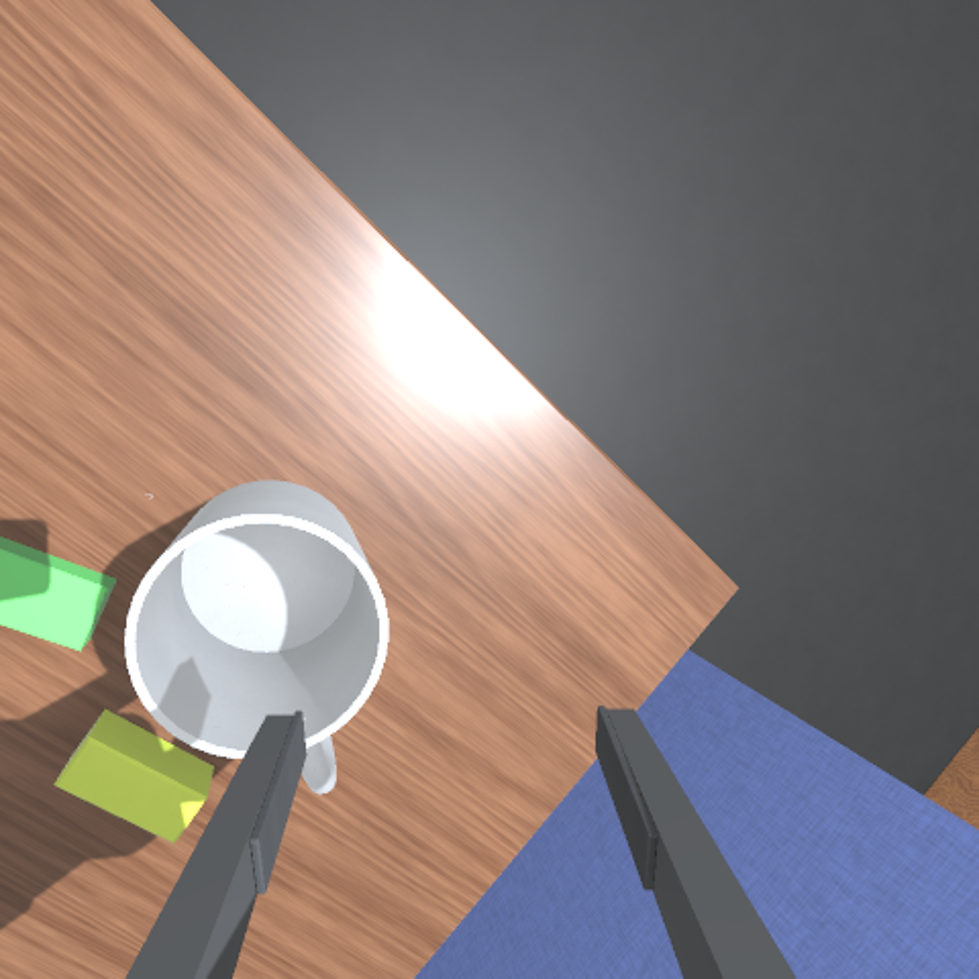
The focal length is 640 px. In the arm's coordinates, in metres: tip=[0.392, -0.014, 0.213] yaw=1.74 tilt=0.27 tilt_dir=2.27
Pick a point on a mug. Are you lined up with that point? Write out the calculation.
Mug: at (260, 625)
Going straight down, the gripper lands at: (372, 571)
Offset right in the image ≈ -0.052 m
Offset up in the image ≈ -0.020 m
Image right, in the arm's axes = (cos(yaw), sin(yaw)) = (cos(1.74), sin(1.74)) = (-0.168, 0.986)
Image up, in the arm's axes = (-sin(yaw), cos(yaw)) = (-0.986, -0.168)
Move = offset right * image right + offset up * image up = -0.052 * (-0.168, 0.986) + (-0.020) * (-0.986, -0.168) = (0.028, -0.048) m
New position = tip + move = (0.392, -0.014) + (0.028, -0.048) = (0.420, -0.062) m
Distance to move = sqrt(0.028^2 + (-0.048)^2) = 0.056 m
Lined up (within 0.02 m)? 0.056 >= 0.02, so no
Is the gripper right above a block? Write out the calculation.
Block: at (137, 778)
Going straight down, the gripper lands at: (372, 571)
Offset right in the image ≈ -0.104 m
Offset up in the image ≈ -0.072 m
Image right, in the arm's axes = (cos(yaw), sin(yaw)) = (cos(1.74), sin(1.74)) = (-0.168, 0.986)
Image up, in the arm's axes = (-sin(yaw), cos(yaw)) = (-0.986, -0.168)
Move = offset right * image right + offset up * image up = -0.104 * (-0.168, 0.986) + (-0.072) * (-0.986, -0.168) = (0.088, -0.090) m
New position = tip + move = (0.392, -0.014) + (0.088, -0.090) = (0.480, -0.104) m
Distance to move = sqrt(0.088^2 + (-0.090)^2) = 0.126 m
Lined up (within 0.02 m)? 0.126 >= 0.02, so no
